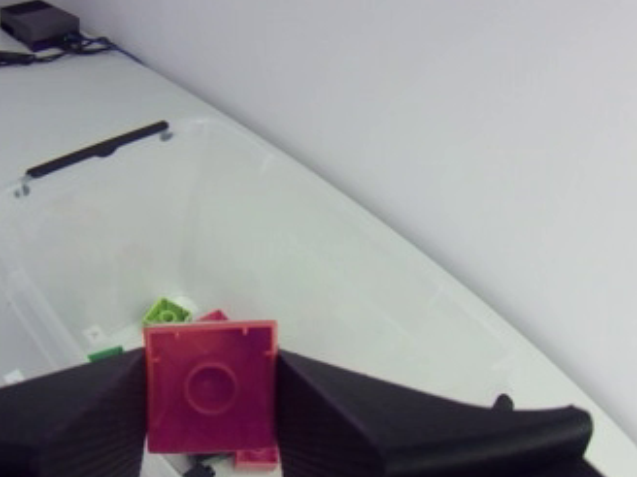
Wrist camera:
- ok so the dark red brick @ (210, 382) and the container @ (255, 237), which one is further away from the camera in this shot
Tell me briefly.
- The container is further away.
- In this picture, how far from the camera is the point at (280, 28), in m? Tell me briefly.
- Maybe 0.563 m.
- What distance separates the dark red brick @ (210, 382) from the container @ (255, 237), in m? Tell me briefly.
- About 0.230 m apart.
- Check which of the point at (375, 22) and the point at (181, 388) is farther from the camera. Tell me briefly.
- The point at (375, 22).
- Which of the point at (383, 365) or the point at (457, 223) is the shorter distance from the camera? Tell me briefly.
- That would be the point at (383, 365).
